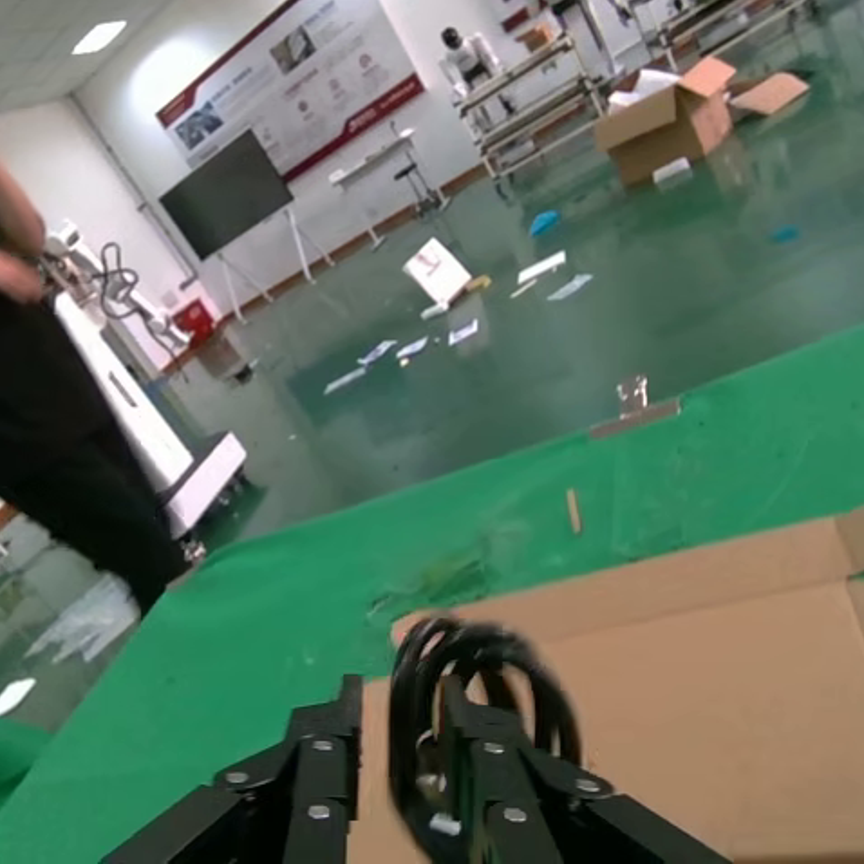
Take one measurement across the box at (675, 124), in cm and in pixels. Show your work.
Actual size ≈ 40.3 cm
Edges: (657, 92), (696, 160)
Size in the image = √((696 - 657)² + (160 - 92)²) = 78 px
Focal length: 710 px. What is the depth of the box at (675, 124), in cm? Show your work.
Distance from the camera = focal length × actual size / size in the image = 710 × 40.3 / 78 = 366.8 cm
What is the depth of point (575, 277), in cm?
346.2
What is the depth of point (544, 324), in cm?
315.2
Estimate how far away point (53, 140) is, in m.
7.177
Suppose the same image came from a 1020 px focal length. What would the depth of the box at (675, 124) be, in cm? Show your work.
Distance from the camera = focal length × actual size / size in the image = 1020 × 40.3 / 78 = 527.0 cm
